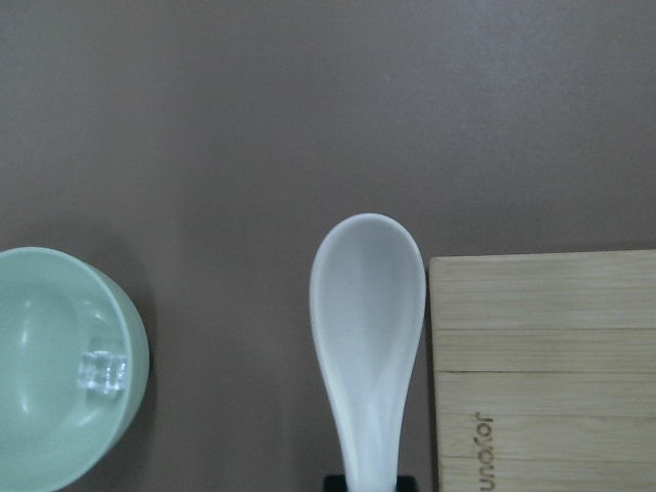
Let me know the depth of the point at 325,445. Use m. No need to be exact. Approximately 0.28 m.
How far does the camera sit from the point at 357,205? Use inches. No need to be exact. Approximately 12 in.
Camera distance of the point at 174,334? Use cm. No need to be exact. Approximately 31 cm.
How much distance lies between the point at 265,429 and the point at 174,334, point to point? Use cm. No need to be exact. Approximately 8 cm.
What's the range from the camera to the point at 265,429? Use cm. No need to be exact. Approximately 29 cm.
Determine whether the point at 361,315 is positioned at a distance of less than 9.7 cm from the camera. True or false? False.
